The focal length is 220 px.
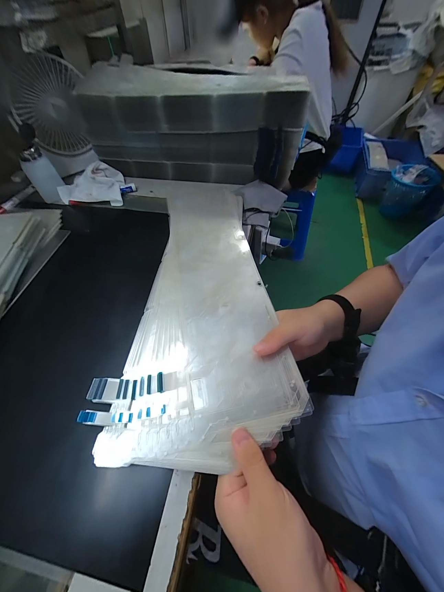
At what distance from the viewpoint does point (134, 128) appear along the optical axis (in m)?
0.448

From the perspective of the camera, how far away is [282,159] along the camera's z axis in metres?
0.435

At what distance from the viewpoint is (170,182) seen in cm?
53.7

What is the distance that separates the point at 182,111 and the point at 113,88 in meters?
0.187

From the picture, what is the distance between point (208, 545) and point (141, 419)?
0.919ft

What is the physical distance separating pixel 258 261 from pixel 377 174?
5.989 feet

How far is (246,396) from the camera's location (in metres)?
0.229

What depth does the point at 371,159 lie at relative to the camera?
2101 mm

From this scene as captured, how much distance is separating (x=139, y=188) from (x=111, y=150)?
3.48 inches

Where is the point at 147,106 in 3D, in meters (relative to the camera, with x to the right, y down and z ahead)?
(-0.137, -0.348, 0.411)

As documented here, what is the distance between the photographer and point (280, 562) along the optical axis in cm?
16.7

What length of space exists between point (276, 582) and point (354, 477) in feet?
0.522

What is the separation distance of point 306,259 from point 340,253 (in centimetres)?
37.4

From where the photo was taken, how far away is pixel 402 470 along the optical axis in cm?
20.3

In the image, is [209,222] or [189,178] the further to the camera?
[189,178]

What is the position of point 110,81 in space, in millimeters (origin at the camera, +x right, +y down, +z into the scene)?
(-228, -438, 456)

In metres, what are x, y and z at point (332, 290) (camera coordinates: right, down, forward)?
(1.090, -0.056, 2.200)

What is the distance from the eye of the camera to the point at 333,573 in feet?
0.583

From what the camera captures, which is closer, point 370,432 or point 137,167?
point 370,432

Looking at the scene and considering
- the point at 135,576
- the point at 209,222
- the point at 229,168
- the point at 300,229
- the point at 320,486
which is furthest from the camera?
the point at 300,229

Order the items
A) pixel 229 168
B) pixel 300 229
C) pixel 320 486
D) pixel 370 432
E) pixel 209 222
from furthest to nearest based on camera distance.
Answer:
pixel 300 229
pixel 229 168
pixel 209 222
pixel 320 486
pixel 370 432

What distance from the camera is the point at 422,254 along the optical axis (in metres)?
0.285

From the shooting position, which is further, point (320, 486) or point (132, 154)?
point (132, 154)
